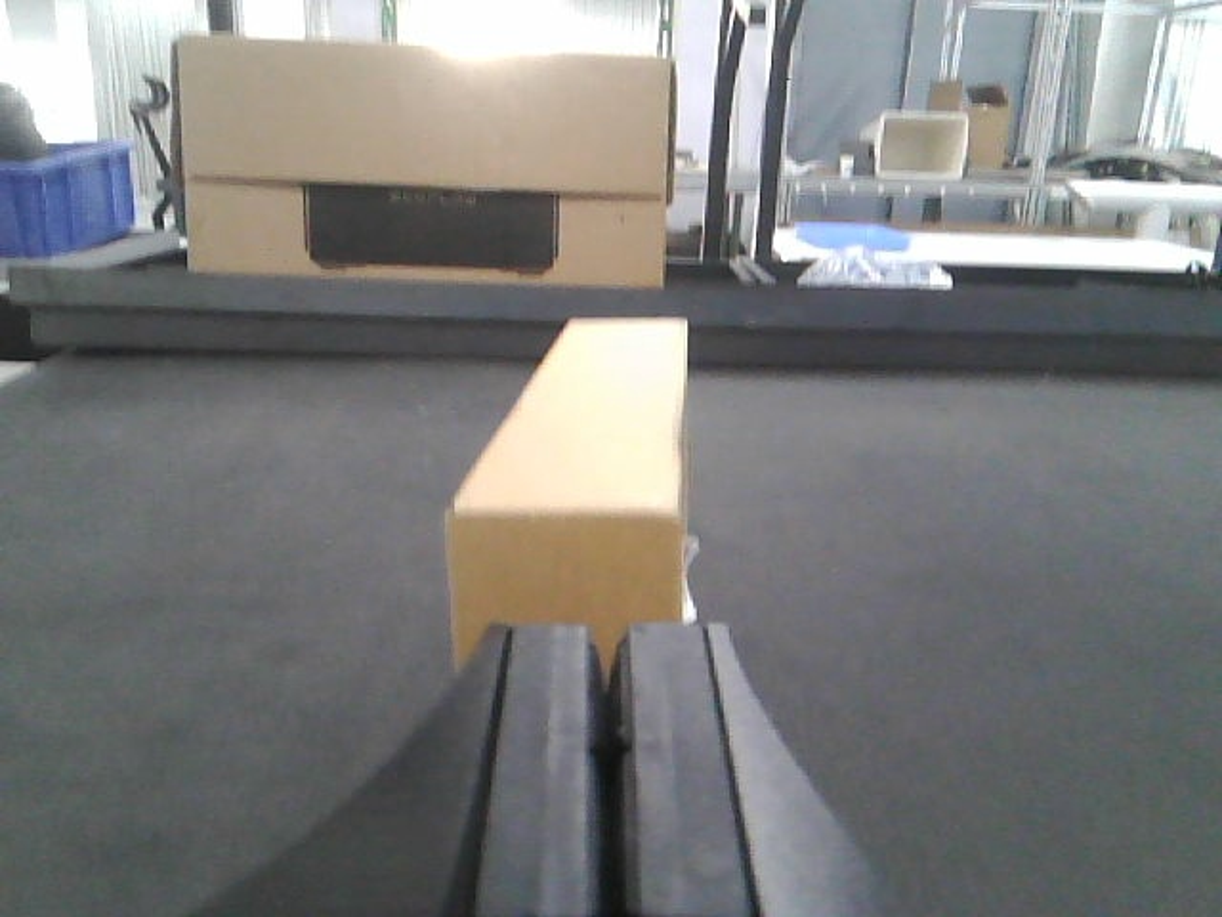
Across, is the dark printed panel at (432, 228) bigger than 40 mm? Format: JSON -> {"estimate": true}
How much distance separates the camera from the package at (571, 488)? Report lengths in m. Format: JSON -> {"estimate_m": 0.227}
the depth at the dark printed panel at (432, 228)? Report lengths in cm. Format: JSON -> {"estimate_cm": 92.9}
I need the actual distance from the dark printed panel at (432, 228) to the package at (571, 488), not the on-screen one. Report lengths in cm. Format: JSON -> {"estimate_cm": 74.9}
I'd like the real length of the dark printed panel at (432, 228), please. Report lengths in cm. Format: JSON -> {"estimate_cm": 24.5}
